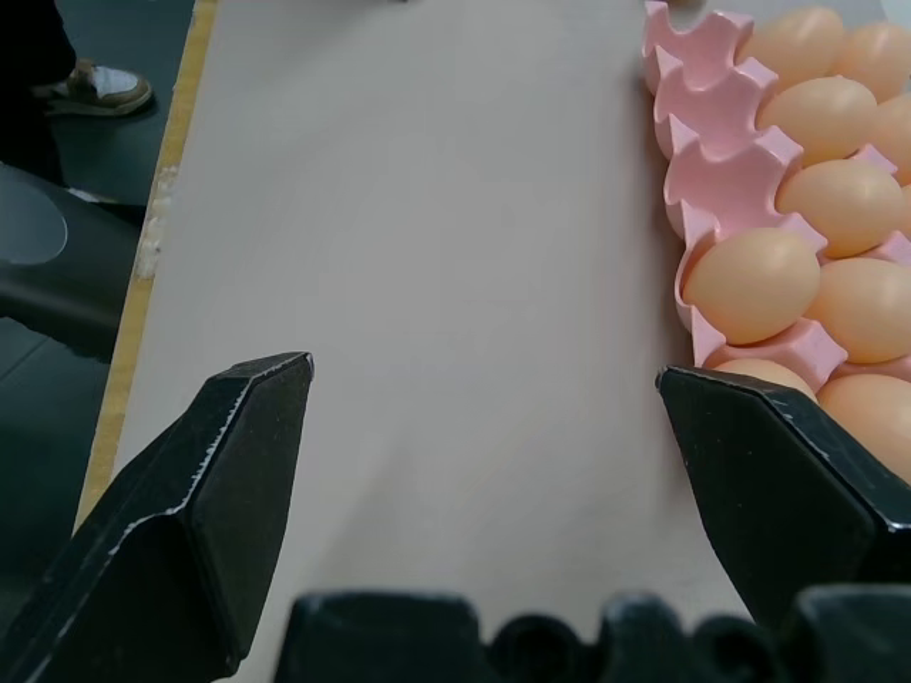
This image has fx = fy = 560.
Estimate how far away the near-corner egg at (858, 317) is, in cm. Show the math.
Actual size ≈ 3.9 cm
Edges: (858, 258), (858, 362)
Size in the image = 362 - 258 = 104 px
Distance = focal length · actual size / size in the image = 560 · 3.9 / 104 = 21.0 cm
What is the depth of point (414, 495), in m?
0.185
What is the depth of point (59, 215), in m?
0.366
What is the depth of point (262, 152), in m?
0.234
